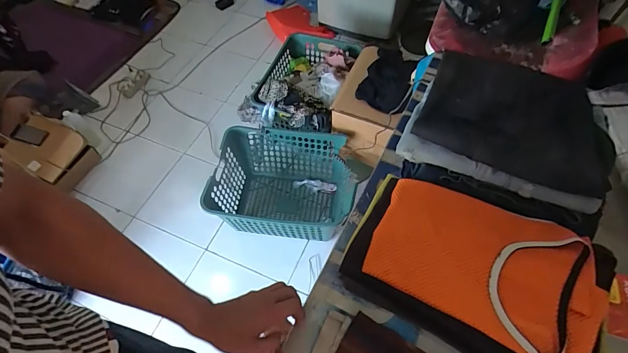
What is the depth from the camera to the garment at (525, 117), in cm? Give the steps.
Edges: (426, 97), (615, 156)
Actual span across the view ≈ 30.5 cm
Span in pixels = √((615 − 426)² + (156 − 97)²) = 198 px
Focal length ≈ 340 px
Depth = focal length × actual span / span in pixels = 340 × 30.5 / 198 = 52.4 cm
